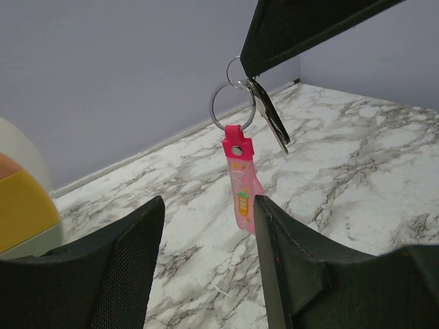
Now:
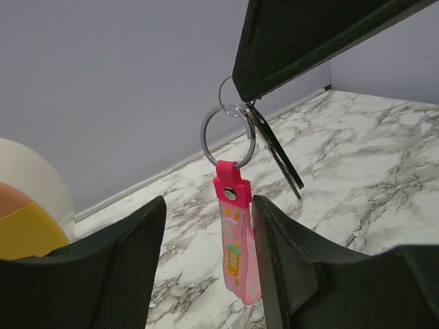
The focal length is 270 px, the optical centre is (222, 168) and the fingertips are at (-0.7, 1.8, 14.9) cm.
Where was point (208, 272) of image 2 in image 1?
[192, 242]
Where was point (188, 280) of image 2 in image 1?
[173, 250]
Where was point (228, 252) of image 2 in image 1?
[238, 198]
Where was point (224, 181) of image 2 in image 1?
[231, 141]
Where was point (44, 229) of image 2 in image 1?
[34, 199]
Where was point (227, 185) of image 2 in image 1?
[234, 144]
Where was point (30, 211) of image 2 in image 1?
[20, 178]
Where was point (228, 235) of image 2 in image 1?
[237, 184]
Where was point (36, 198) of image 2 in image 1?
[26, 167]
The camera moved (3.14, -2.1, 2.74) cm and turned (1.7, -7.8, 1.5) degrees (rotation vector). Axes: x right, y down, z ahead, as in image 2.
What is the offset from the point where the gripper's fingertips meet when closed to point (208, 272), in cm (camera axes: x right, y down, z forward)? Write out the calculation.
Same point in image 1: (192, 242)
Lens distortion: small
With the camera's turn undone = (192, 242) rotated by (-1.7, 7.8, -1.5) degrees = (231, 251)
Shift in x = 231 - 208 = 23 px
Pixels from centre = 231 - 222 = 9 px
Depth = (focal length · move right - pixels from centre · move ahead) / shift = (270 · 3.14 - 9 · 2.74) / 23 = (847.8 - 24.66) / 23 = 823.14 / 23 = 35.8 cm
Right of the camera = (x - centre x) · depth / focal length = (208 - 222) · 35.8 / 270 = -1.9 cm
Down from the camera = (y - centre y) · depth / focal length = (272 - 168) · 35.8 / 270 = 13.8 cm
Offset = (right, down, depth) - fingertips = (-1.9, 13.8, 35.8) - (-0.7, 1.8, 14.9) = (-1.2, 12.0, 20.9) cm
Between the fingers? no
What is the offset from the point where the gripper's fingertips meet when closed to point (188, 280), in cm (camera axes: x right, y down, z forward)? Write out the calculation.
Same point in image 1: (173, 250)
Lens distortion: small
With the camera's turn undone = (173, 250) rotated by (-1.7, 7.8, -1.5) degrees = (212, 258)
Shift in x = 212 - 188 = 24 px
Pixels from centre = 212 - 222 = -10 px
Depth = (focal length · move right - pixels from centre · move ahead) / shift = (270 · 3.14 - (-10) · 2.74) / 24 = (847.8 - (-27.4)) / 24 = 875.2 / 24 = 36.5 cm
Right of the camera ≈ -4.6 cm
Down from the camera ≈ 15.3 cm
Offset = (right, down, depth) - fingertips = (-4.6, 15.3, 36.5) - (-0.7, 1.8, 14.9) = (-3.9, 13.5, 21.6) cm
Between the fingers? no
